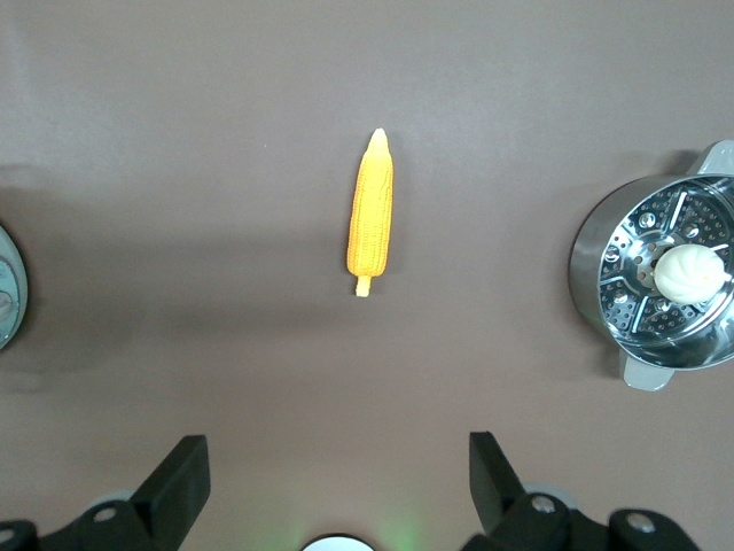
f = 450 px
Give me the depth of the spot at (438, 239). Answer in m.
0.589 m
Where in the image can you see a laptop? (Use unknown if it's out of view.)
unknown
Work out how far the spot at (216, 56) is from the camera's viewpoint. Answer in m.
0.537 m
